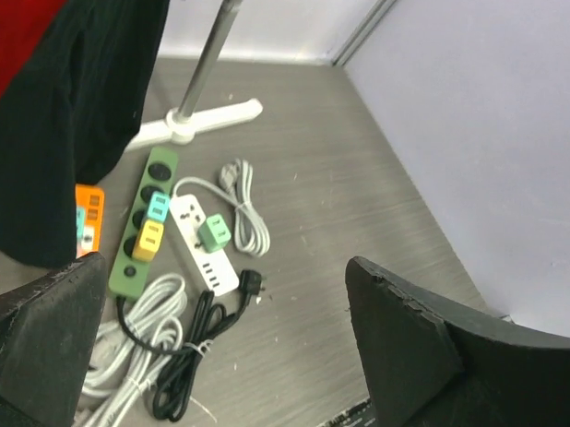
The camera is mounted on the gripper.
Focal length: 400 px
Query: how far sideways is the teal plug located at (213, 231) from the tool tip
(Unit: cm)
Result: Left 2.2 cm.
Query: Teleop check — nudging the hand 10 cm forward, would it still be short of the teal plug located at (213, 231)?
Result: Yes.
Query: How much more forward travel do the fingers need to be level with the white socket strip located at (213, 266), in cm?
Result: 22.4 cm.
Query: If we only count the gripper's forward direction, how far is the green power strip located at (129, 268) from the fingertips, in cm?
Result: 19.4 cm.
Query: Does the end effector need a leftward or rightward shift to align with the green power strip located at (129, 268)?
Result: Left.
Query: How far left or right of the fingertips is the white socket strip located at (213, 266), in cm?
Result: Left 2.3 cm.
